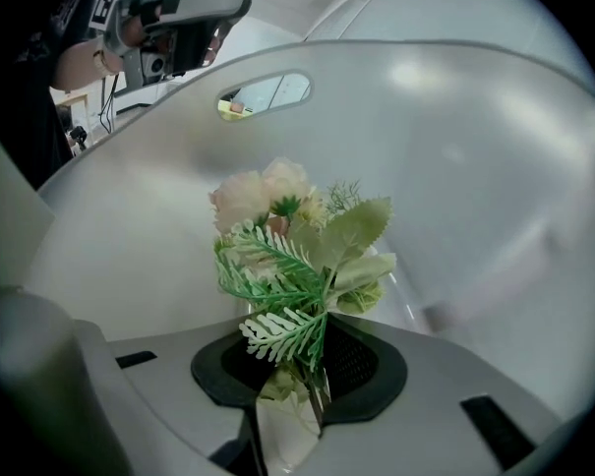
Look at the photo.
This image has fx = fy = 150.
The spot at pixel (x=360, y=293) is further than the spot at pixel (x=250, y=350) by how much in cm? Digits only. Answer: 3.5
Compute the norm of the vector from the spot at pixel (x=292, y=303) to the spot at pixel (x=165, y=190). (in cm) Digits only. Answer: 32.5
What's the range from the camera to the spot at pixel (x=164, y=199) in cm? Digits only. Answer: 22.1
How far does the spot at pixel (x=389, y=129) lie from the point of view of this shot in cm? Digits only. Answer: 24.1
I want to know how far the spot at pixel (x=292, y=303) is from the camera. (in cm) Digits only. Answer: 8.2
depth of the spot at pixel (x=298, y=301)
(in cm) Digits only. Answer: 8.3
What's the straight distance from the spot at pixel (x=360, y=293) over to the spot at pixel (x=389, y=129) in cm? Digits only. Answer: 34.1
how far the spot at pixel (x=298, y=301) from the spot at pixel (x=250, y=350)
(in cm) Digits only. Answer: 3.8
